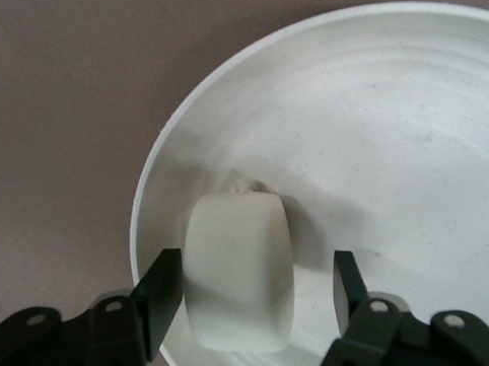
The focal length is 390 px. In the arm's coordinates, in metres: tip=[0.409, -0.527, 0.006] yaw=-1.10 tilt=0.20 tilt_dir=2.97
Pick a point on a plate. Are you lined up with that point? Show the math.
Plate: at (425, 136)
Spot straight below the gripper: (256, 283)
Gap right in the image: about 0.066 m
Gap up in the image: about 0.063 m
Image right, in the arm's axes = (cos(yaw), sin(yaw)) = (cos(-1.10), sin(-1.10)) = (0.454, -0.891)
Image up, in the arm's axes = (-sin(yaw), cos(yaw)) = (0.891, 0.454)
Move = gap right * image right + gap up * image up = 0.066 * (0.454, -0.891) + 0.063 * (0.891, 0.454) = (0.086, -0.030) m
New position = tip + move = (0.409, -0.527) + (0.086, -0.030) = (0.495, -0.557) m
Length of the move = sqrt(0.086^2 + (-0.030)^2) = 0.091 m
Lined up (within 0.02 m)? 0.091 >= 0.02, so no
